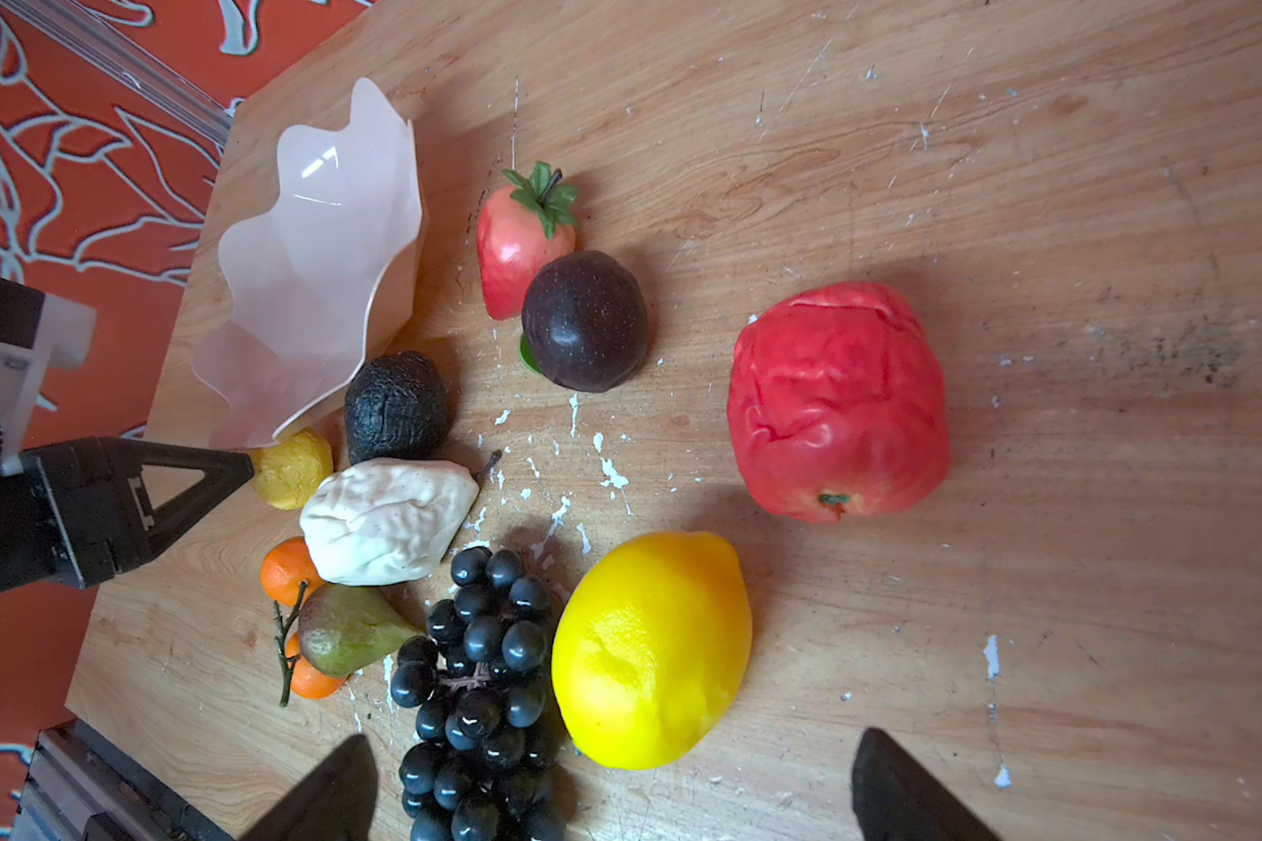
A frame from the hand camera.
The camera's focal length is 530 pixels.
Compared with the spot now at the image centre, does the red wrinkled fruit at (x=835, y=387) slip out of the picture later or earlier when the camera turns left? earlier
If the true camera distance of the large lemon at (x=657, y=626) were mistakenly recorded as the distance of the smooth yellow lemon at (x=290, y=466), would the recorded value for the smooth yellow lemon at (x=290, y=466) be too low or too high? too low
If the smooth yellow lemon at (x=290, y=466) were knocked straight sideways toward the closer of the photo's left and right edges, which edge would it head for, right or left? left
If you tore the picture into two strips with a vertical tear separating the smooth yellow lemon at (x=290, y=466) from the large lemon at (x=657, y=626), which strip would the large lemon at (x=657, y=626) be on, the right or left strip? right
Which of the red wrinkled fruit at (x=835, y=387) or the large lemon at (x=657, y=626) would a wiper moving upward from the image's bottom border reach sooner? the large lemon
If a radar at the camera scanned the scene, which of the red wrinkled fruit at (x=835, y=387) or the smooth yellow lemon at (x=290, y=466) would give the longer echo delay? the smooth yellow lemon
